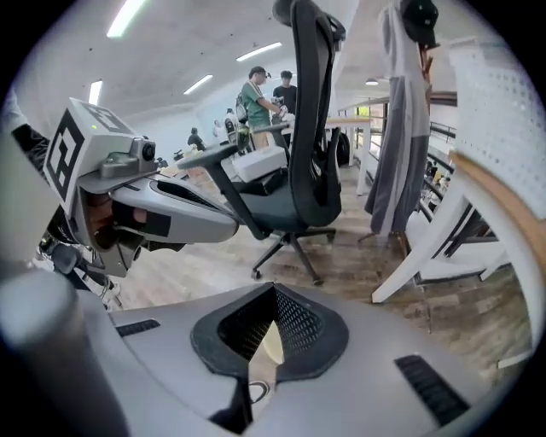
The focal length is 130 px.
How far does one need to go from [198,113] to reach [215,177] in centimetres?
601.0

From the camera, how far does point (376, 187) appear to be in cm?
57.6

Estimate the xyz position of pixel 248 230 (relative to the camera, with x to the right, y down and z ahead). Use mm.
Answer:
(-246, 101, 1183)

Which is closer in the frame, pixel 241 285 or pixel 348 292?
pixel 348 292

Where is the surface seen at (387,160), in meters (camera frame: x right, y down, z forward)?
(0.511, -0.269, 0.437)

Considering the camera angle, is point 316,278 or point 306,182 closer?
point 306,182

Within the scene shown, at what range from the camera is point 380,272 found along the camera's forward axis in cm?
63.2

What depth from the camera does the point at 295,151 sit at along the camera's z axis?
0.959 feet

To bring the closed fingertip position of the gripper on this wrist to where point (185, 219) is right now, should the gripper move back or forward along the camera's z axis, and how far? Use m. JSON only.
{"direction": "back", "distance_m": 0.025}

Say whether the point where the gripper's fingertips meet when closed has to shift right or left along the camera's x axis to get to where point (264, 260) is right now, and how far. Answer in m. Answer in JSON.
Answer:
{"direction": "left", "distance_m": 0.063}

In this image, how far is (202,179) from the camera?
2784 mm

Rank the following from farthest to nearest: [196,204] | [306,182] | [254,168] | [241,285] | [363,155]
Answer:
[363,155], [241,285], [254,168], [306,182], [196,204]

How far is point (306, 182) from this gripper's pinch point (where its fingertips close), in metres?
0.32

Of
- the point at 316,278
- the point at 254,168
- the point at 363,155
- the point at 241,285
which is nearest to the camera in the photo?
the point at 254,168

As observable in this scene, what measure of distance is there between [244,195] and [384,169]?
0.72 metres

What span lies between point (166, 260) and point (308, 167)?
1.57 metres

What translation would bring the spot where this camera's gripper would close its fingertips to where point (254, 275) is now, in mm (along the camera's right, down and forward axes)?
(-123, 303, 675)

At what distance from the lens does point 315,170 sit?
37.2cm

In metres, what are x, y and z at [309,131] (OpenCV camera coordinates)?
(0.079, -0.204, 0.253)

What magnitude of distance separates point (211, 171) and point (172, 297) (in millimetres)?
1091

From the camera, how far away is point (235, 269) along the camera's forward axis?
0.90 metres

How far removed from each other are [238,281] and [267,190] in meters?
0.65

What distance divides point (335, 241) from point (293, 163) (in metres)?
0.77

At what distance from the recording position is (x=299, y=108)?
0.21 meters

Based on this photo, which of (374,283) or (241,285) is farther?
(241,285)

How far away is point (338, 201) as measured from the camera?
1.540ft

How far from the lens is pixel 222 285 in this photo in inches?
32.15
